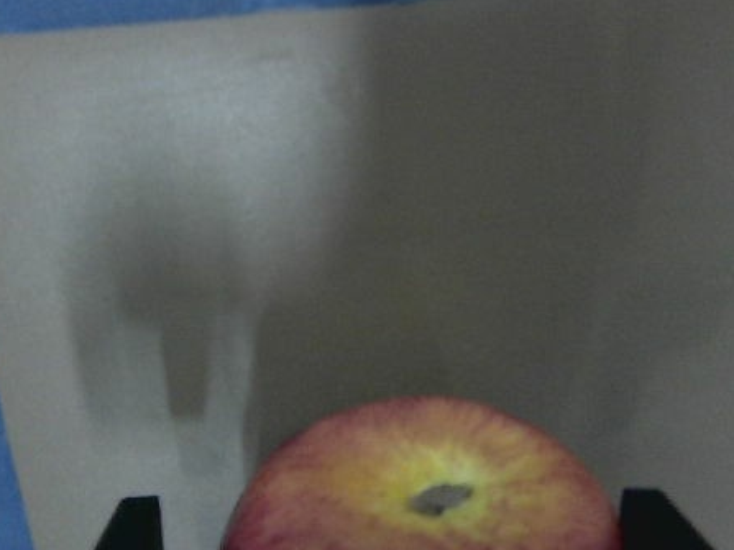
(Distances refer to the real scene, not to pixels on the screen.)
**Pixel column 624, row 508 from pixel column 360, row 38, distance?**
9.9 cm.

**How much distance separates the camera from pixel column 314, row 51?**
14.7 cm.

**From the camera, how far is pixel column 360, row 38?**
14.6 cm.

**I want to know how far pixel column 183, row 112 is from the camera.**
15.0 cm.

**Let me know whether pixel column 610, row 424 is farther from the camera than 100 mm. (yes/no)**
Yes.

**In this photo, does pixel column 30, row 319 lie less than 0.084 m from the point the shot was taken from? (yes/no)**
No.

